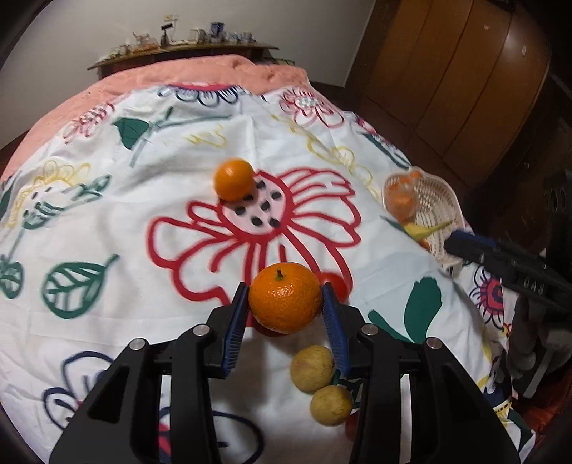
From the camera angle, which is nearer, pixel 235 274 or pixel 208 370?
pixel 208 370

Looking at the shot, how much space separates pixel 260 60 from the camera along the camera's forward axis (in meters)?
2.003

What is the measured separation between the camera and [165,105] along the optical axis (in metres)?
0.316

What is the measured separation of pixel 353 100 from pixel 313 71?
0.746 meters

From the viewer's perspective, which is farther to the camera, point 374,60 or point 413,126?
point 374,60

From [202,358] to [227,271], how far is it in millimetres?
91

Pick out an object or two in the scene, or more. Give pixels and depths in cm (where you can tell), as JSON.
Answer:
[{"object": "stemmed orange", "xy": [285, 302], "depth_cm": 10.2}, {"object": "red tomato", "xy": [338, 284]}, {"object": "flowered sheet", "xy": [143, 214], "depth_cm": 15.6}]

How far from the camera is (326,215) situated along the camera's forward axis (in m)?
0.200

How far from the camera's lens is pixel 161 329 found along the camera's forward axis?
0.104m

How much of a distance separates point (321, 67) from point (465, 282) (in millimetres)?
3430

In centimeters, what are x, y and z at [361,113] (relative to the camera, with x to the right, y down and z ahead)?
(89.5, -139.4, 215.5)

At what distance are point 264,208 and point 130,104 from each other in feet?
1.325

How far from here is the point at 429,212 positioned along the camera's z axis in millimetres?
375

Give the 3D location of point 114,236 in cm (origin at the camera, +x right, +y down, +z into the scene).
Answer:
(-12.9, 0.2, 13.2)

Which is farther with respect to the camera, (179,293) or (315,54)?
(315,54)

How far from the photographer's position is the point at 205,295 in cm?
13.2

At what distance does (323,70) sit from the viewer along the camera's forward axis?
2613 millimetres

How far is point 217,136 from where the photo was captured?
23.8 cm
